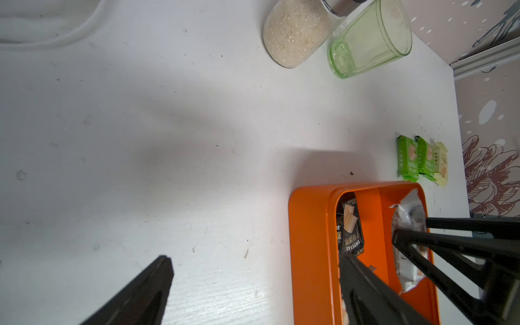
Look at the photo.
Question: Is the white cookie packet at x=408, y=222 positioned to the left or right of the gripper in this frame?
Answer: Right.

Question: Need depth of the white cookie packet at x=408, y=222 from the camera.
Answer: 18.9 centimetres.

